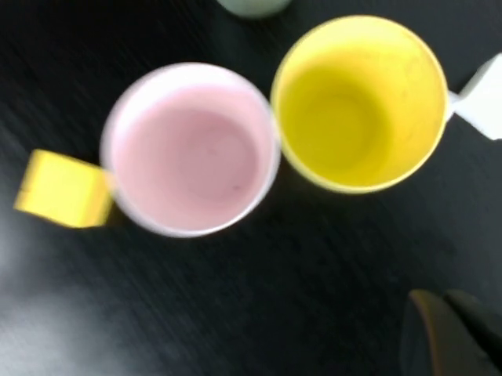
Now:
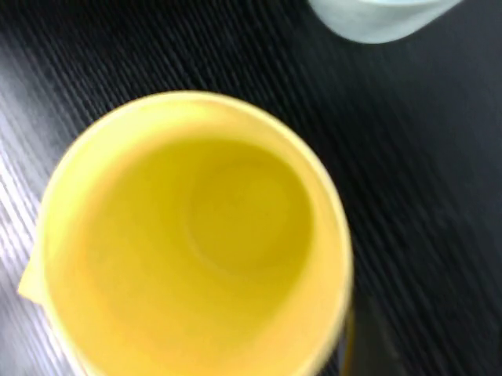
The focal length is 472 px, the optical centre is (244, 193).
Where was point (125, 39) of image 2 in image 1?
[86, 33]
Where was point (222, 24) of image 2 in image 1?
[155, 17]
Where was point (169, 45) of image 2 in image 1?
[118, 34]
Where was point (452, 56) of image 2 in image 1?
[307, 24]
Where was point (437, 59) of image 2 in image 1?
[298, 27]
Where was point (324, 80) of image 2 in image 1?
[228, 48]
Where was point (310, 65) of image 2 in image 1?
[218, 39]
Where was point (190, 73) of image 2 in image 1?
[135, 52]
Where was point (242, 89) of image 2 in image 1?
[174, 59]
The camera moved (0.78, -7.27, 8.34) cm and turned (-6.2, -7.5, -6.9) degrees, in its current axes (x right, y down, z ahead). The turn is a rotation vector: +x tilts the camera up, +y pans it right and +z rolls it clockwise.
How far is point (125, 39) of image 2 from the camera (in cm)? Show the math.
Match in image 1: (86, 33)
Lens distortion: small
Corrected for the turn = (86, 33) rotated by (6.2, 7.5, 6.9) degrees = (170, -35)
Disparity in y = -35 - 39 = -74 px
Pixels from centre = -35 - 193 = -228 px
Depth = (focal length * move down - pixels from centre * move ahead) / disparity = (472 * (-7.27) - (-228) * 8.34) / (-74) = (-3431.44 - (-1901.52)) / (-74) = -1529.92 / (-74) = 20.7 cm
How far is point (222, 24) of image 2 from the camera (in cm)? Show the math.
Match in image 1: (155, 17)
Lens distortion: small
Corrected for the turn = (155, 17) rotated by (6.2, 7.5, 6.9) degrees = (240, -47)
Disparity in y = -47 - 24 = -71 px
Pixels from centre = -47 - 193 = -240 px
Depth = (focal length * move down - pixels from centre * move ahead) / disparity = (472 * (-7.27) - (-240) * 8.34) / (-71) = (-3431.44 - (-2001.6)) / (-71) = -1429.84 / (-71) = 20.1 cm
